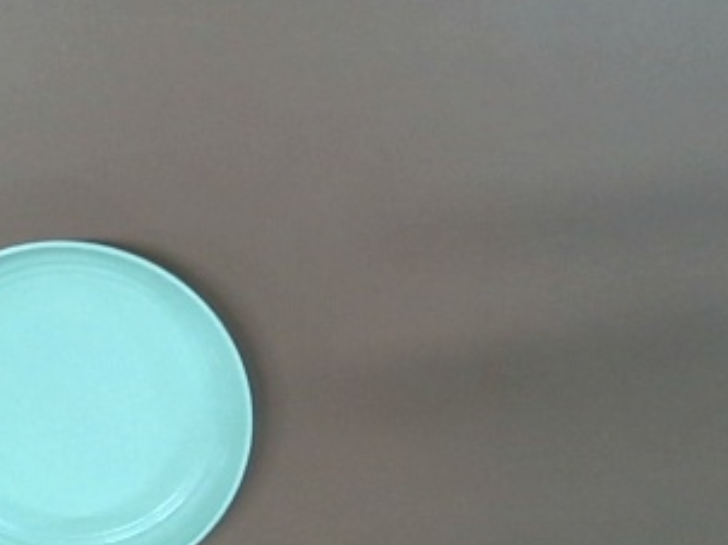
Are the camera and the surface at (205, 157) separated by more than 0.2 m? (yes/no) Yes
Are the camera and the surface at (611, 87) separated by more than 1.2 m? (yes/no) No
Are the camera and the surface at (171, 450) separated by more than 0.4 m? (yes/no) Yes
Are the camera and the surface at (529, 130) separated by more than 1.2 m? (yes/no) No
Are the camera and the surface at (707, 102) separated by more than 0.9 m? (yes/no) No
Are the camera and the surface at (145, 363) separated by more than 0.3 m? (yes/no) Yes
